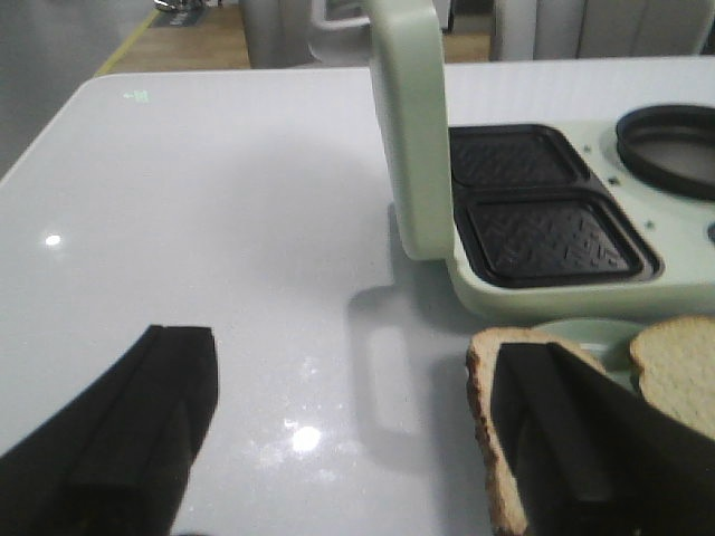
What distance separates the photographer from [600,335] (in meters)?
0.393

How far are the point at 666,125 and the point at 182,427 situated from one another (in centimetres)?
59.3

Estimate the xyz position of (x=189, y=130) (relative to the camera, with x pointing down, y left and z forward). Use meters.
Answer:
(-0.142, 0.212, 0.689)

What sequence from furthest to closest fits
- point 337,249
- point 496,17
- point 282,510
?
point 496,17, point 337,249, point 282,510

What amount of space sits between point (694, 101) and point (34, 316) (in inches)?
32.08

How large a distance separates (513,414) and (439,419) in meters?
0.280

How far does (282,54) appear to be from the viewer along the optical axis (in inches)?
63.85

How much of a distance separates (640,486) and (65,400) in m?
0.396

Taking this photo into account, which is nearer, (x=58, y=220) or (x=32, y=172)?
(x=58, y=220)

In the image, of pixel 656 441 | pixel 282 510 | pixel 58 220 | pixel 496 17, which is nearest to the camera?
pixel 656 441

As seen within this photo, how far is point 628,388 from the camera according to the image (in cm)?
37.0

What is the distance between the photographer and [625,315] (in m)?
0.401

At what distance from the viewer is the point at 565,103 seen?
0.740 m

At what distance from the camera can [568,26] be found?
1.296 m

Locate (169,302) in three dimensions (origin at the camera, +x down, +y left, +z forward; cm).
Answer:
(4.8, 15.5, 45.1)

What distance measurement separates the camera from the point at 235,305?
0.447 m

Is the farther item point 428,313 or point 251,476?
point 428,313

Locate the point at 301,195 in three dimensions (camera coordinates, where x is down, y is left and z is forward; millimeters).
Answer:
(-49, 60, 573)

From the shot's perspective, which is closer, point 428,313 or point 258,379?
point 258,379

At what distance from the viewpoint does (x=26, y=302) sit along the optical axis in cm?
45.4

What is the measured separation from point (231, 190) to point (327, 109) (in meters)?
0.218

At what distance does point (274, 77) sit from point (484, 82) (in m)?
0.311

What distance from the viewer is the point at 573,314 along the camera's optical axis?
393mm
